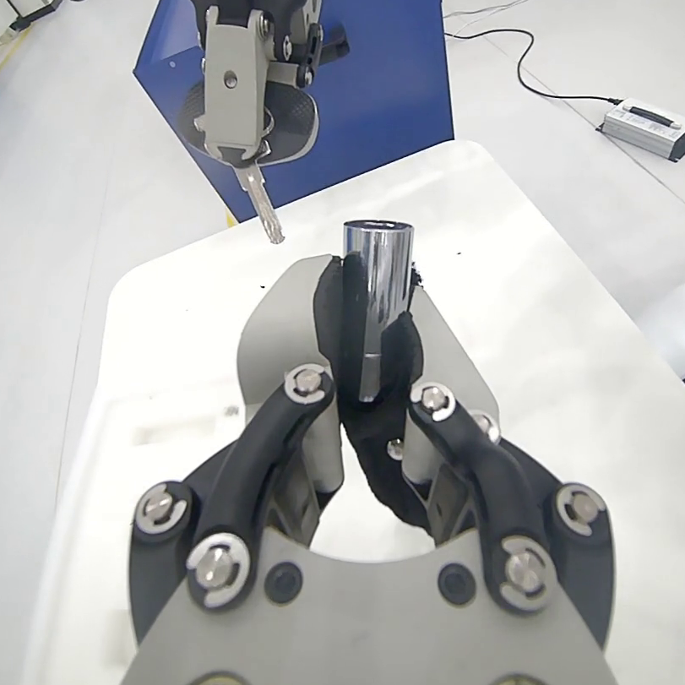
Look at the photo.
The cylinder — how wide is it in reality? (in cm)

1.7 cm.

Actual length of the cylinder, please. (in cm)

5.0 cm.

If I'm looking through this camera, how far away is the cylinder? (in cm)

11.4 cm.

